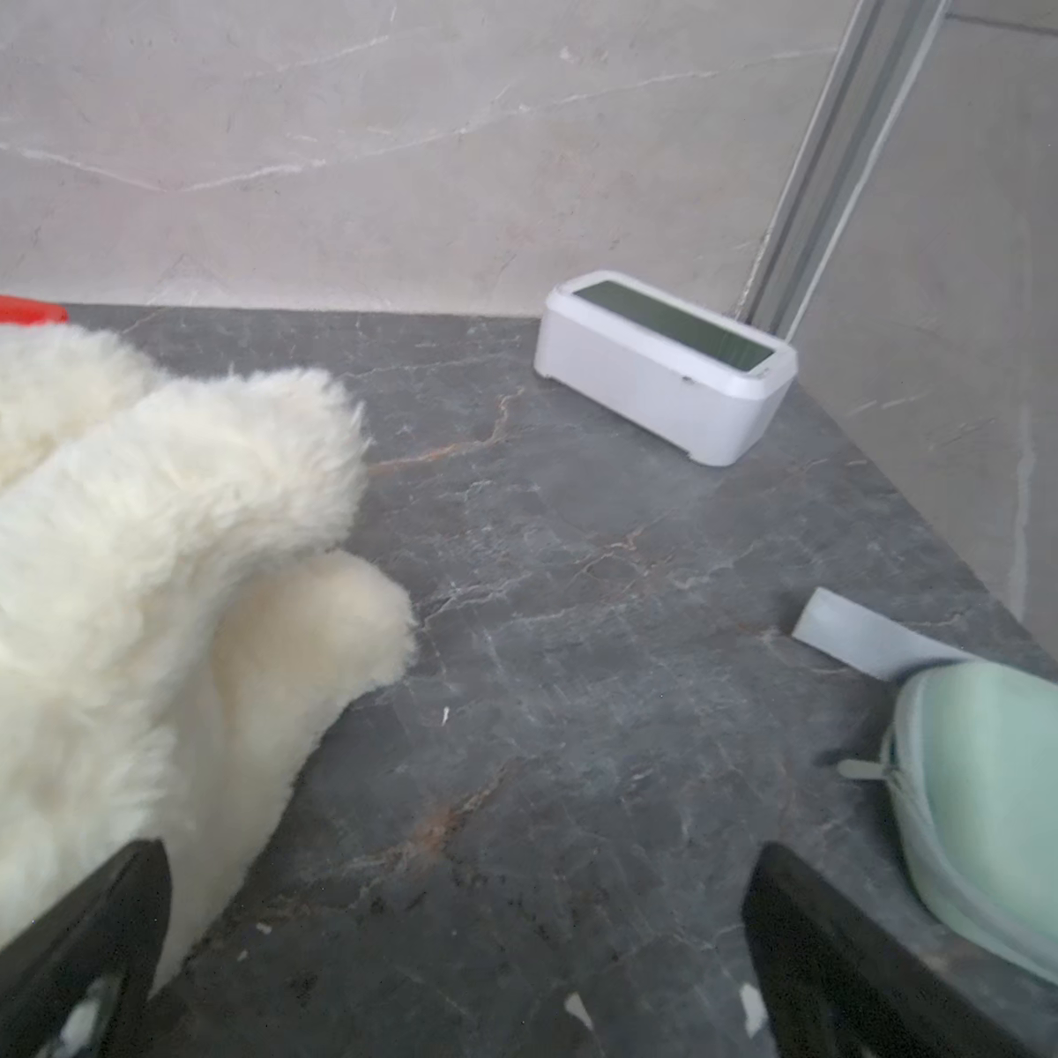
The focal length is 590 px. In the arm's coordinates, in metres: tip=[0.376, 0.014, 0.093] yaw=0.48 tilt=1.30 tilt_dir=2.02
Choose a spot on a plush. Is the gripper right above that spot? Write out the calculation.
Plush: pixel (33, 629)
Spot straight below the gripper: (435, 997)
Gap right in the picture ≈ -0.071 m
Gap up in the picture ≈ 0.026 m
Picture right, in the arm's axes = (cos(yaw), sin(yaw)) = (cos(0.48), sin(0.48)) = (0.887, 0.462)
Picture up, in the arm's axes = (-sin(yaw), cos(yaw)) = (-0.462, 0.887)
Move = gap right × picture right + gap up × picture up = -0.071 × (0.887, 0.462) + 0.026 × (-0.462, 0.887) = (-0.075, -0.010) m
Target = tip + move = (0.376, 0.014) + (-0.075, -0.010) = (0.301, 0.004) m
Distance to move = √((-0.075)² + (-0.010)²) = 0.076 m
Lined up (within 0.02 m)? 0.076 ≥ 0.02, so no
